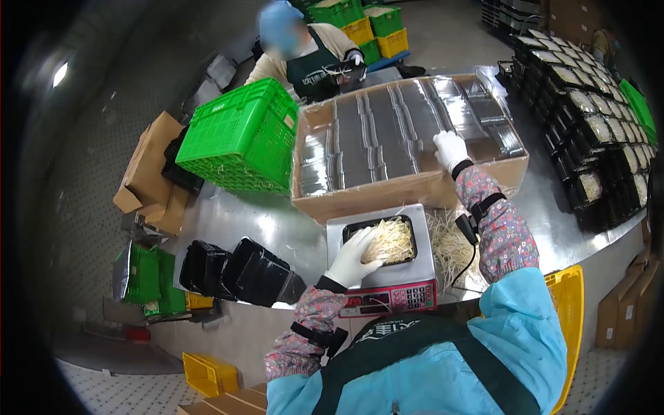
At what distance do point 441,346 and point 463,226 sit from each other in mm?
246

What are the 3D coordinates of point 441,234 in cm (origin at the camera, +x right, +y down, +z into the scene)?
(32.2, 9.3, 61.8)

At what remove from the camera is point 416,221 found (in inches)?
22.25

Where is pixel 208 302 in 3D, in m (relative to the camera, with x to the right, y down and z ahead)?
(-1.194, 0.886, 1.517)

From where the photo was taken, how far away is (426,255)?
0.522 metres

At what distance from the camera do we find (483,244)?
0.309m

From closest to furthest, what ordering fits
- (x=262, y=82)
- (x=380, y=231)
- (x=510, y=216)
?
(x=510, y=216) < (x=380, y=231) < (x=262, y=82)

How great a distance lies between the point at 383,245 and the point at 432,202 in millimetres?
235

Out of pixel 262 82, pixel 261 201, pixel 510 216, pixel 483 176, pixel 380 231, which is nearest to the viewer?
pixel 510 216

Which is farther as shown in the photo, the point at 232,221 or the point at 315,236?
the point at 232,221

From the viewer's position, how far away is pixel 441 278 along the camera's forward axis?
0.577 m

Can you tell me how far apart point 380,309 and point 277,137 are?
68.6cm

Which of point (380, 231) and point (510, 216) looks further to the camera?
point (380, 231)

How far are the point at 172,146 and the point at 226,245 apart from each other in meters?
0.793

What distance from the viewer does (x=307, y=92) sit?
107.1 centimetres

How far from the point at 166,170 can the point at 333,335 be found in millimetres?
1337

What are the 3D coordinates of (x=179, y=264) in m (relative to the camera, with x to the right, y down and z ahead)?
(-0.958, 0.356, 0.963)

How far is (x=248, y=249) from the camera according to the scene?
0.583 metres

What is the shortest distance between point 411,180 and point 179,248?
1.342 metres

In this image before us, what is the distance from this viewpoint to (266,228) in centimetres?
86.4

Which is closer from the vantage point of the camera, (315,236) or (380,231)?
(380,231)

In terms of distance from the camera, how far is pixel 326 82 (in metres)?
0.958

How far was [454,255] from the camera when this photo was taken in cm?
57.8
